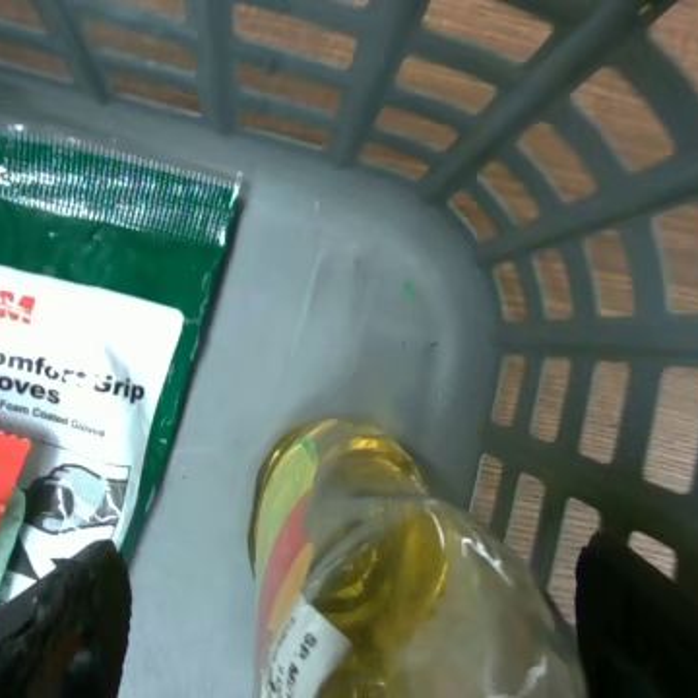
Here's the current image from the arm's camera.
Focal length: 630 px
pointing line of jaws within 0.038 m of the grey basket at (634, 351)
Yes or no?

No

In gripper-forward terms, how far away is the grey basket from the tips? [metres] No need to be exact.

0.05

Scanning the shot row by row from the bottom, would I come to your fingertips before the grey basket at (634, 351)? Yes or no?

Yes

